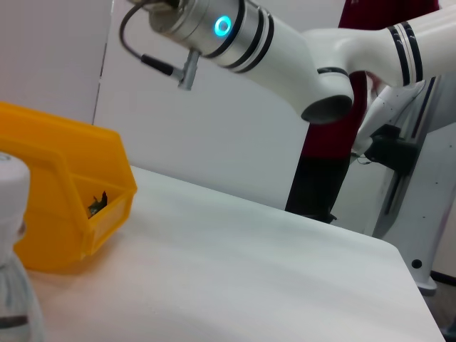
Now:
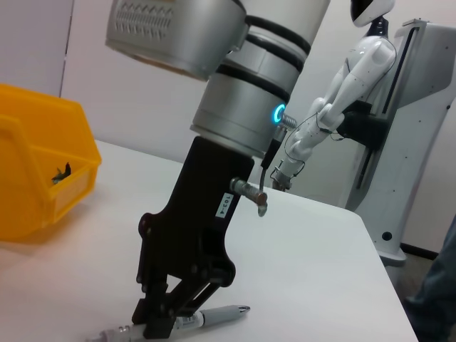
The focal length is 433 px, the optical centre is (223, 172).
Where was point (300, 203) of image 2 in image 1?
[334, 233]
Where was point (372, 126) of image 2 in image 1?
[401, 150]
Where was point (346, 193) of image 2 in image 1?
[374, 218]
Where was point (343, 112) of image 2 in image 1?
[371, 135]
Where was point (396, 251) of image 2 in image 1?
[426, 280]
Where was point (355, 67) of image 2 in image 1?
[384, 91]
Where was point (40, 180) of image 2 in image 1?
[80, 212]
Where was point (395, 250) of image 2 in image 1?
[426, 278]
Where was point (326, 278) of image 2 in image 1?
[368, 317]
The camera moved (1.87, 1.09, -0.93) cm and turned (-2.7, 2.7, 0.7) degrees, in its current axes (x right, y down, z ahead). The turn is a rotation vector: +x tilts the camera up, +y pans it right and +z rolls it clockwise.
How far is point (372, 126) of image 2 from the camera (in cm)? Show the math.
In image 1: (401, 150)
Lens distortion: small
Corrected for the turn = (401, 150) rotated by (2.7, -2.7, -0.7) degrees = (378, 128)
Shift in x = 378 − 372 = 6 px, too small to triangulate
Depth by eye ≈ 188.9 cm
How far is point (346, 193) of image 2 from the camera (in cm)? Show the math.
In image 1: (374, 218)
Lens distortion: small
Corrected for the turn = (374, 218) rotated by (2.7, -2.7, -0.7) degrees = (351, 195)
Shift in x = 351 − 346 = 5 px, too small to triangulate
Depth by eye ≈ 208.9 cm
